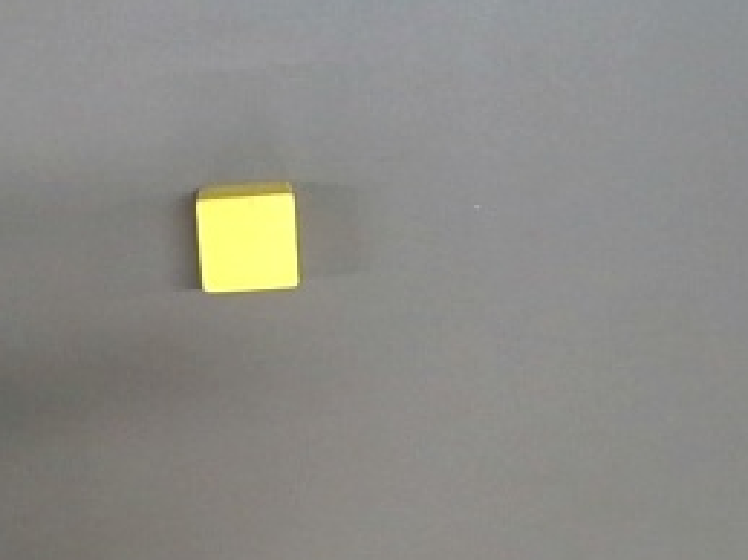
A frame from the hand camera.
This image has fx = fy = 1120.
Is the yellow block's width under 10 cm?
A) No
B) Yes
B)
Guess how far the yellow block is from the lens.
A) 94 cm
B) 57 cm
B)
